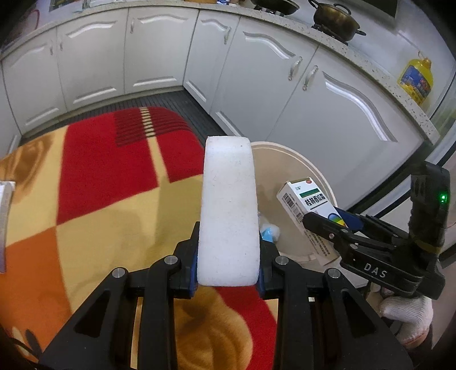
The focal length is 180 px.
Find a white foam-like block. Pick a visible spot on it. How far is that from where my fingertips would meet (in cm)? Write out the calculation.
Where the fingertips would meet: at (225, 231), depth ≈ 13.1 cm
White foam-like block: at (228, 248), depth ≈ 7.6 cm
Forward = object depth - fingertip depth = 7.6 - 13.1 = -5.5 cm
Right of the fingertips ≈ 0.2 cm
Down from the fingertips ≈ -0.7 cm
Distance = sqrt(forward^2 + right^2 + down^2) = sqrt((-5.5)^2 + 0.2^2 + (-0.7)^2) = 5.5 cm
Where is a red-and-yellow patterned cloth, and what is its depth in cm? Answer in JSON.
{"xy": [108, 191], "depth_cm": 15.0}
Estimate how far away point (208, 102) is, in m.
1.014
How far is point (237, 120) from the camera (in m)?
0.862
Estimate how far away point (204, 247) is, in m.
0.076
